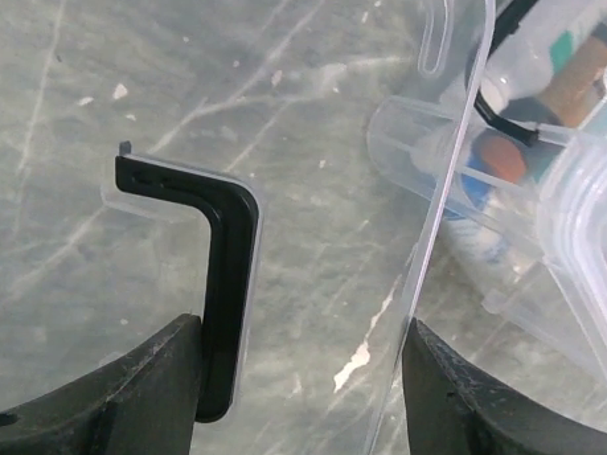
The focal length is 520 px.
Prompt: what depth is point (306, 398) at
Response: 318 mm.

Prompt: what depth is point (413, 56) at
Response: 267 mm.

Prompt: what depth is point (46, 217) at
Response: 208 mm.

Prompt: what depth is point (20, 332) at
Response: 219 mm.

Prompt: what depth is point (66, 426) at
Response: 70 mm.

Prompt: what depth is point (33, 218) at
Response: 206 mm.

